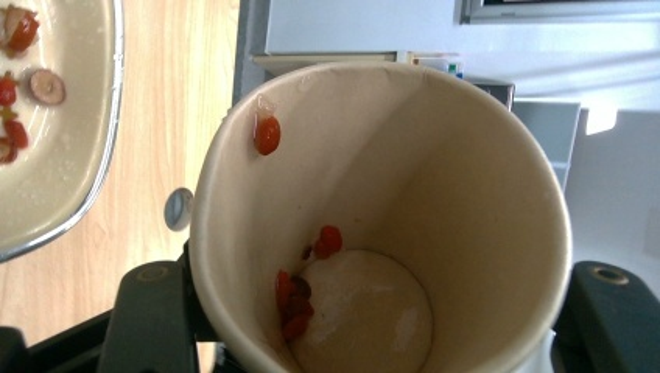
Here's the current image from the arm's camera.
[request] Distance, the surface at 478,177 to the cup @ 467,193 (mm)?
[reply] 6 millimetres
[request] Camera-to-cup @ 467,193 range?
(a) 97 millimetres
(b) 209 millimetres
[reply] (a) 97 millimetres
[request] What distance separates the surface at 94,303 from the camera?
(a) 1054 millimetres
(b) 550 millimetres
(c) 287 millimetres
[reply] (c) 287 millimetres
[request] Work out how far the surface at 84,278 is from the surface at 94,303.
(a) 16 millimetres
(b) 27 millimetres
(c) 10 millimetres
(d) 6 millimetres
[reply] (b) 27 millimetres
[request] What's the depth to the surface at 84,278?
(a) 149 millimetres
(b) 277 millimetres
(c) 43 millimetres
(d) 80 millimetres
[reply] (b) 277 millimetres
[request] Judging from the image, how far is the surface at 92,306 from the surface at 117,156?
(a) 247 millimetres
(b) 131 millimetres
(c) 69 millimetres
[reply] (b) 131 millimetres
